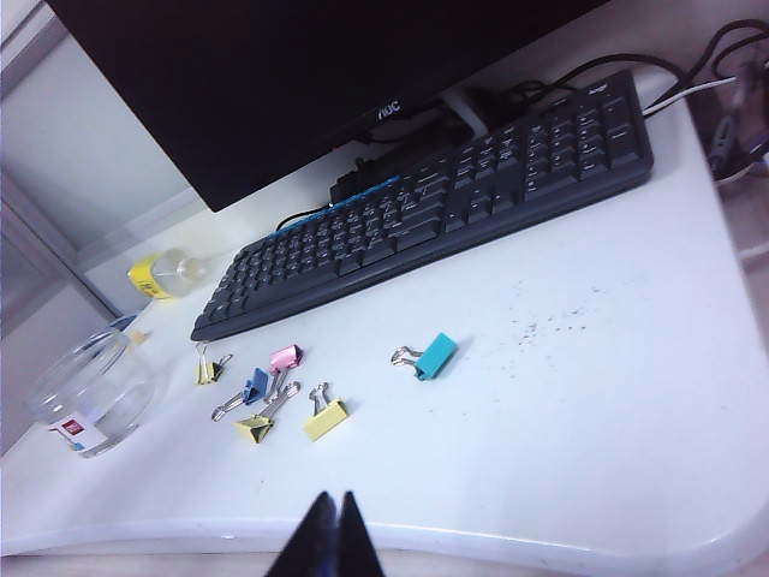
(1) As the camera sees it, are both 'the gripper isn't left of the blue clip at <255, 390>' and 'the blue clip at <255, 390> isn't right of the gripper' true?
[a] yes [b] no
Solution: [a]
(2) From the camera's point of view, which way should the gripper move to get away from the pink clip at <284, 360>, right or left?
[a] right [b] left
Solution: [a]
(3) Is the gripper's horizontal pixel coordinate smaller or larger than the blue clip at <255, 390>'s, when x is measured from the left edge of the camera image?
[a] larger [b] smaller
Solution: [a]
